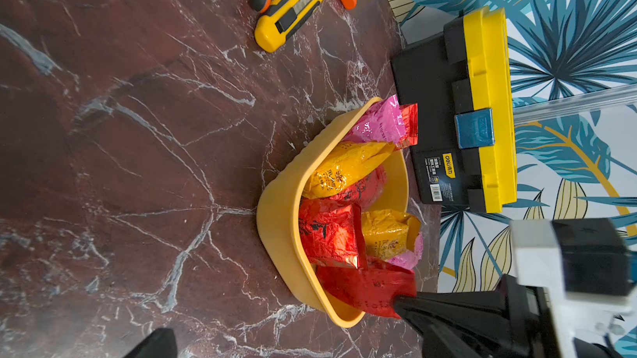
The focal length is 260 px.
[INFO] hand lateral shift for the shallow yellow plastic storage box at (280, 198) (cm): 1.5 to the left
[INFO] distance camera to the shallow yellow plastic storage box (cm): 22.2
[INFO] horizontal and vertical TCP correction for the yellow cutter knife (cm): 0.6 to the left, 12.6 up
[INFO] axial distance tip to the yellow cutter knife (cm): 27.7
